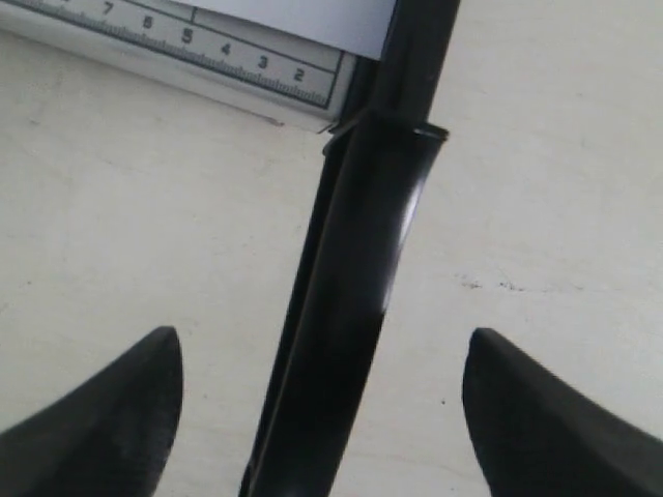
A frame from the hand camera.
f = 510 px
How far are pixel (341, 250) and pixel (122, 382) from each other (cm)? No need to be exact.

5 cm

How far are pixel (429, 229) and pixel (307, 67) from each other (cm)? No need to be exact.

8 cm

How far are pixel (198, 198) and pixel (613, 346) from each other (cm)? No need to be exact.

17 cm

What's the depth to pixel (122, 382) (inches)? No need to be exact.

4 in

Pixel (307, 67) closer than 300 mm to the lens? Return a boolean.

True

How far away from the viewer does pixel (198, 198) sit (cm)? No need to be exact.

17 cm

